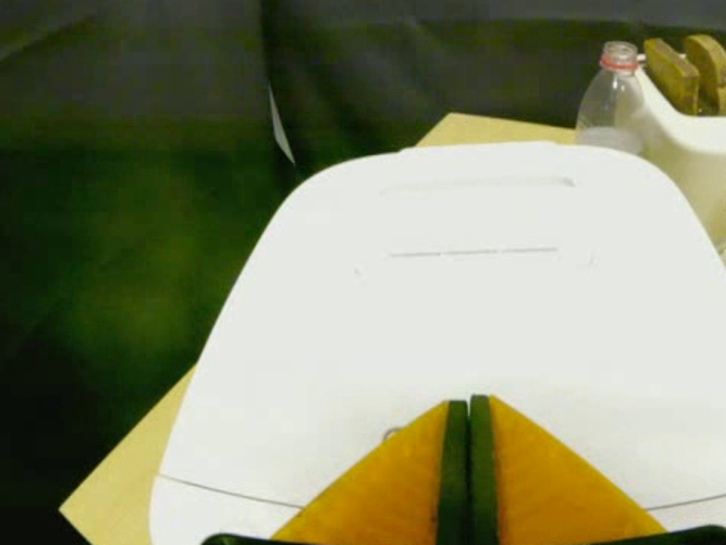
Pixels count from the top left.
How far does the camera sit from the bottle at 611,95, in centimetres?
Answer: Roughly 35.2 centimetres.
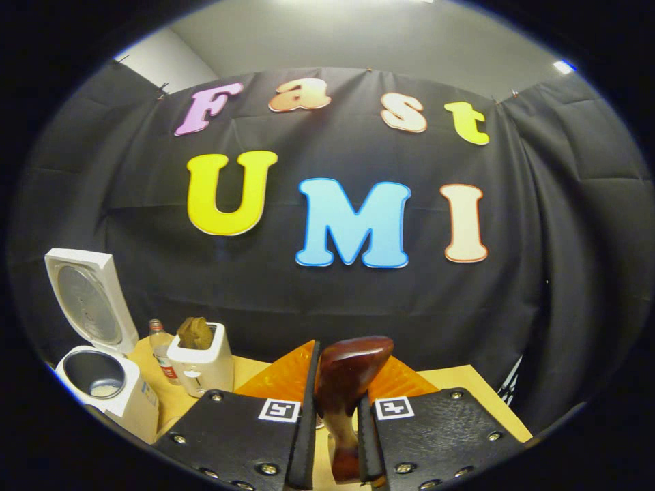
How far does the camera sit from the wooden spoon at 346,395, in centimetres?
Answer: Roughly 6.5 centimetres.
